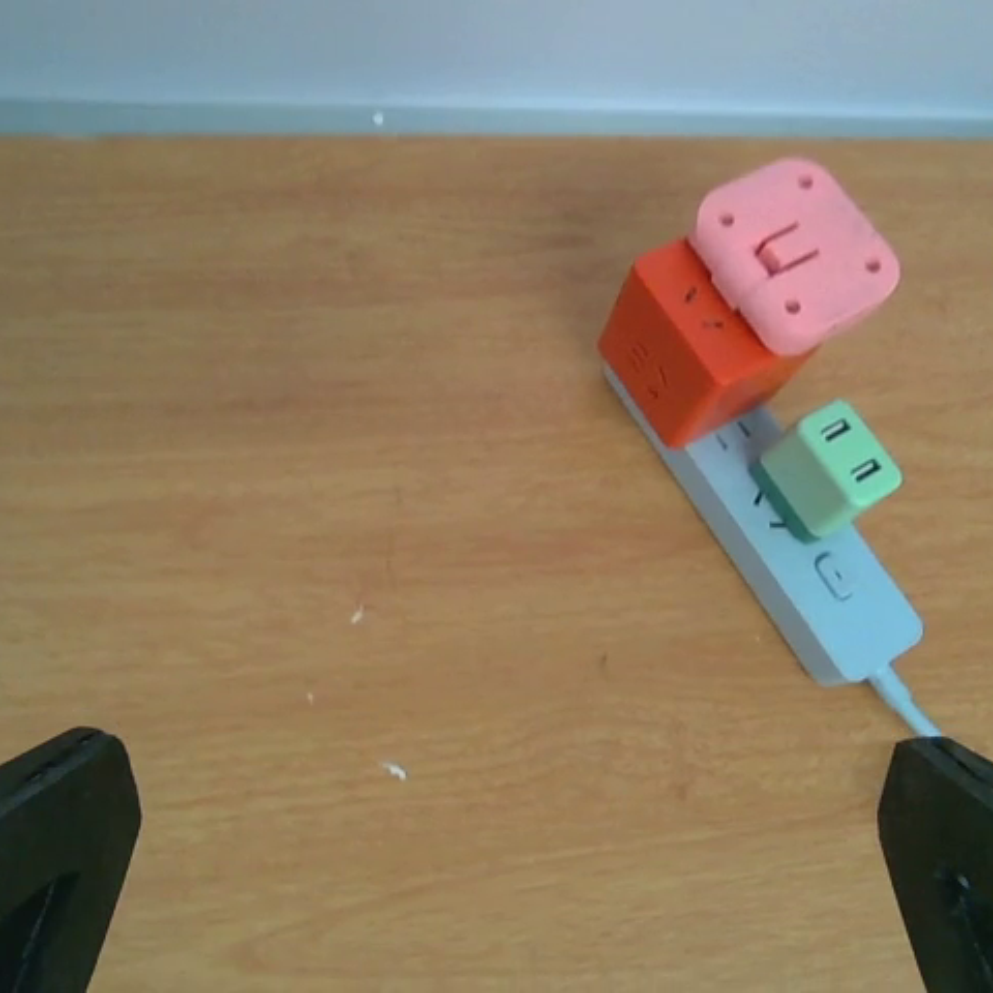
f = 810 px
If the camera turned away from the green plug by mistake, from which edge of the view would the green plug leave, right or left?
(A) left (B) right
(B)
Pulling the pink block at pixel 789,247 toward the side edge of the photo it's closest to: left or right?
(A) right (B) left
(A)
Would a gripper starting at the right edge of the image have less or more risk of hitting the pink block at pixel 789,247 than one at the left edge?
(A) less (B) more
(B)
If the items were listed from top to bottom as they appear in the image, would the pale blue socket strip come after the pink block at pixel 789,247?
(A) yes (B) no
(A)
Scanning this photo from bottom to top, which of the pale blue socket strip or the pink block at pixel 789,247 do you reach last?
(A) the pale blue socket strip (B) the pink block
(B)
